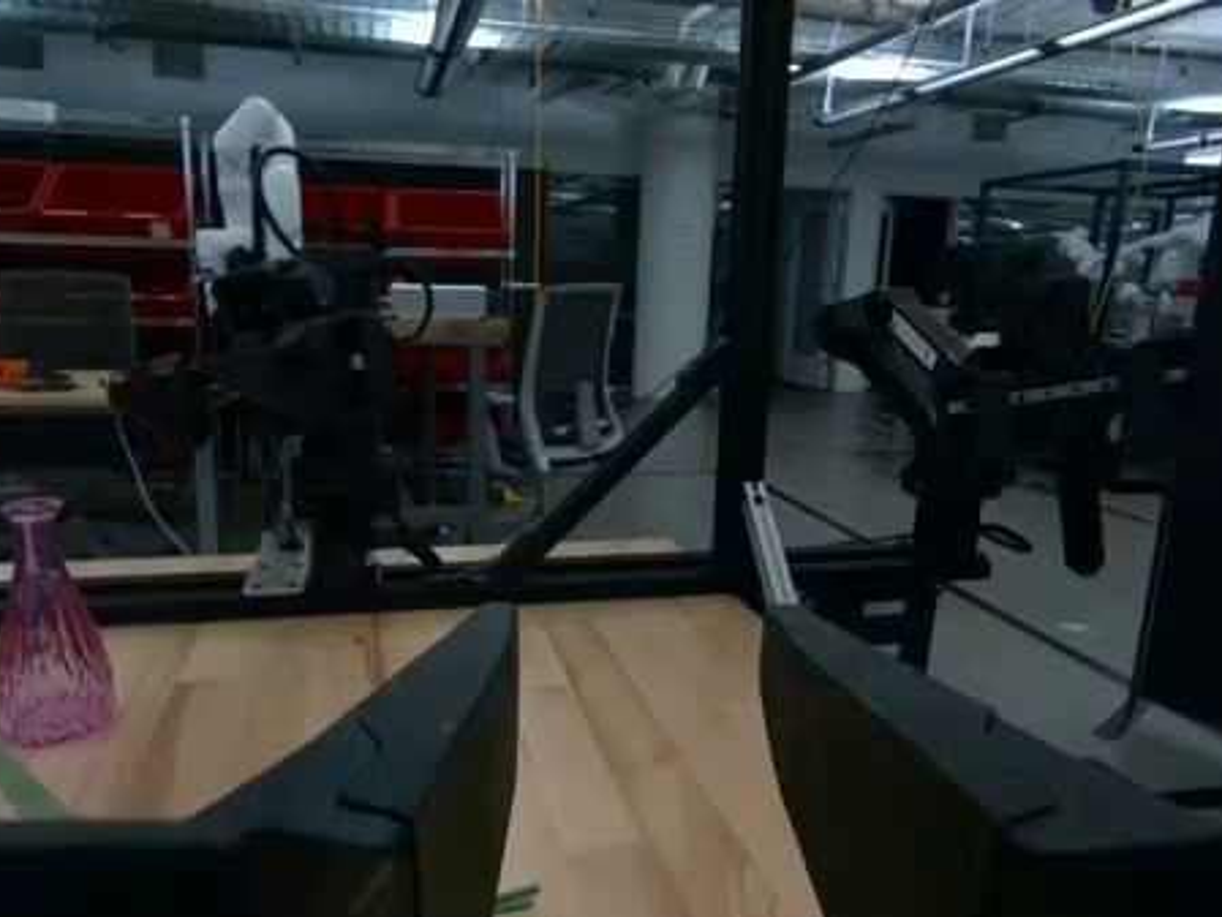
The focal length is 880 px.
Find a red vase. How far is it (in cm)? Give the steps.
Location: (55, 703)
Endpoints: (54, 499), (54, 741)
Size in pixels = 741 - 499 = 242 px
Actual size ~ 14.9 cm
Distance = focal length * actual size / size in pixels = 880 * 14.9 / 242 = 54.2 cm
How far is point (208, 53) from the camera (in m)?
4.483
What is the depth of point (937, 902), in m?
0.067
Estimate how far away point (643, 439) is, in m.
0.786
